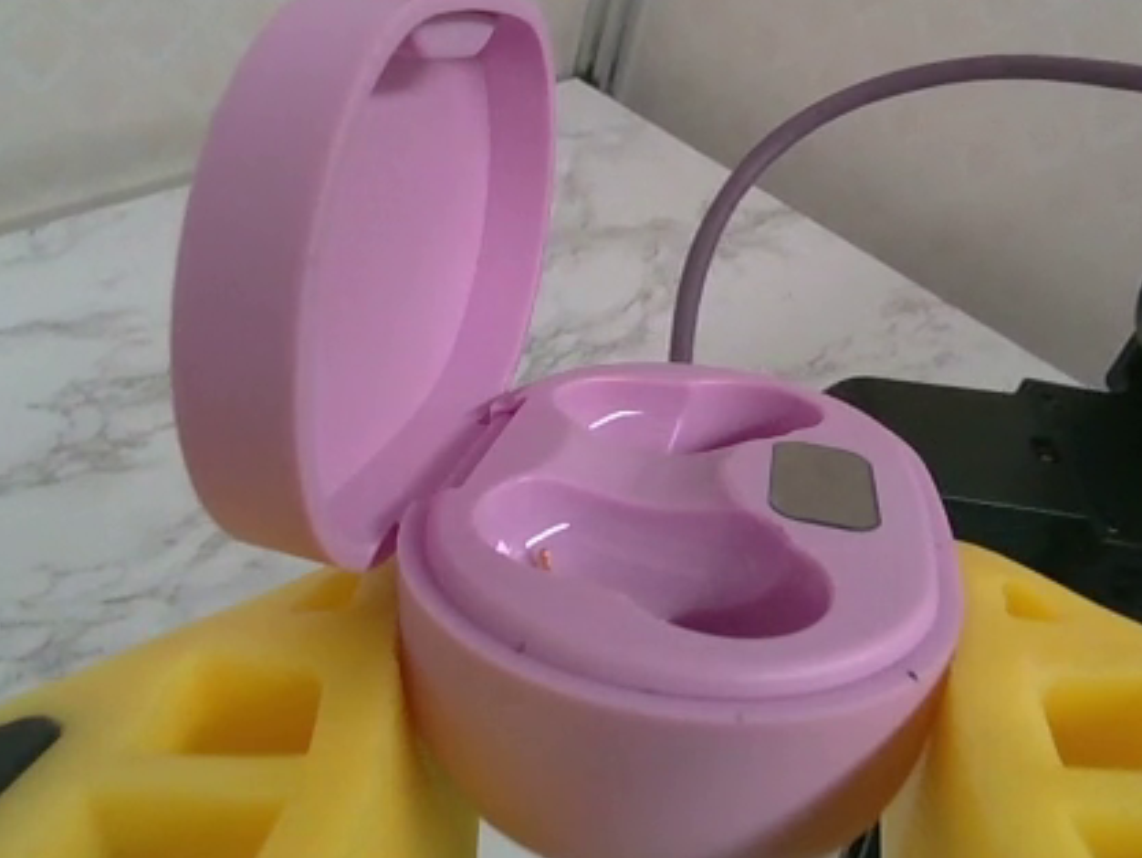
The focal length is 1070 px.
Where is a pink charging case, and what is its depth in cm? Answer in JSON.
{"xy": [694, 746], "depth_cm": 6.5}
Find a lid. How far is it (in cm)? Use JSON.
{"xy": [373, 179], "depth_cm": 10.6}
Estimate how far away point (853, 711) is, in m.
0.07
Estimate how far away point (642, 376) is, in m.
0.11
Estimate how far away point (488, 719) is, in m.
0.07
